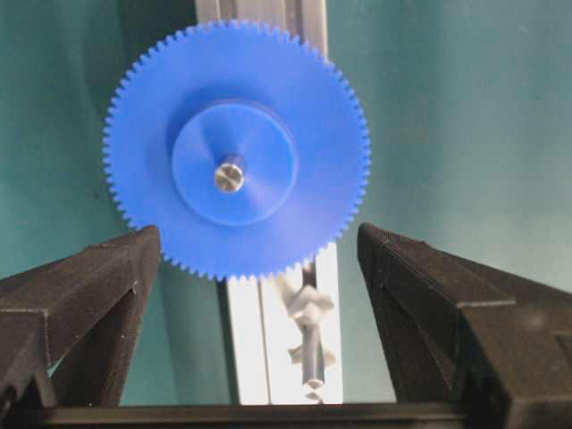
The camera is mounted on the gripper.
Q: Estimate how far from the lens the shaft located at (230,174) is. (Unit: mm)
A: 228 mm
Q: Estimate how far from the lens the gear located at (237,147) is. (Unit: mm)
A: 241 mm
Q: Estimate how far from the lens the spot at (429,340) is. (Unit: mm)
A: 132 mm
Q: Estimate how far from the lens the spot at (481,48) is. (Unit: mm)
A: 276 mm
Q: Estimate how far from the lens the spot at (137,319) is. (Unit: mm)
A: 145 mm
